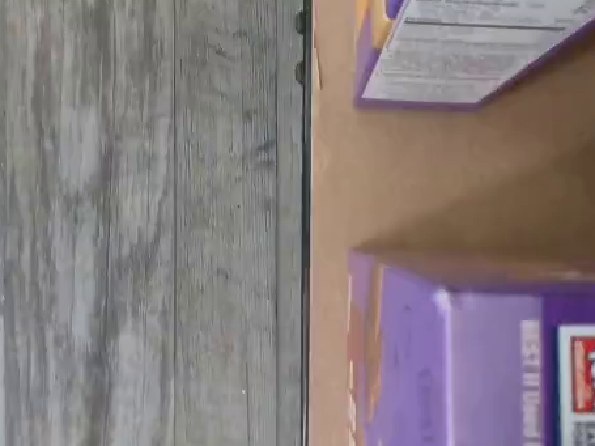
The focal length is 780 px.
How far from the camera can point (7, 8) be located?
371 mm

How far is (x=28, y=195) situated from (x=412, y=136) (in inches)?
7.15

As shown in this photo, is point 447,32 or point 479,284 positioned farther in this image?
point 447,32

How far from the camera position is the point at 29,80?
37.1cm

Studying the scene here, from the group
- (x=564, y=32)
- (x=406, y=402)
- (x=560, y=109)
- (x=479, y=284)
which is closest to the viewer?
(x=479, y=284)

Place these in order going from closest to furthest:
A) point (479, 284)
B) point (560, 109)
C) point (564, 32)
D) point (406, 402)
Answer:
1. point (479, 284)
2. point (406, 402)
3. point (564, 32)
4. point (560, 109)

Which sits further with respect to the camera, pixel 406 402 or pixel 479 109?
pixel 479 109

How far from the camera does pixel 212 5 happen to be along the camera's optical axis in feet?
1.22

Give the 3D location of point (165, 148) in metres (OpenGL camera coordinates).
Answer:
(-0.061, 0.035, -0.371)

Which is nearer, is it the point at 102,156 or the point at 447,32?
the point at 447,32

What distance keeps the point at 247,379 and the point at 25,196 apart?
0.13m

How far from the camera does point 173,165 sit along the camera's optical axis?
371 millimetres

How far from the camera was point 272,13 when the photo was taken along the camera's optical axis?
1.216 feet

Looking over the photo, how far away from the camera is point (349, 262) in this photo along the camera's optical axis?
29.1 cm

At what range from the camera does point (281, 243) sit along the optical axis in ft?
1.22

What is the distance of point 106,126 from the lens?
0.37m

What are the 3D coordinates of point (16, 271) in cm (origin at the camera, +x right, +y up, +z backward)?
(-12.7, -2.2, -37.0)

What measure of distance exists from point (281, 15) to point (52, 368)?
7.62 inches

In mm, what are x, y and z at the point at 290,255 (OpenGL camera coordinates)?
(-3, -15, -370)

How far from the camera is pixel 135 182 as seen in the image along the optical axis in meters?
0.37

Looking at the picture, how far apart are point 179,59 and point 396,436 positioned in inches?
10.46

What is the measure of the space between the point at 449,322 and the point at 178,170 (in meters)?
0.28

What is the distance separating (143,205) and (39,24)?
0.10m
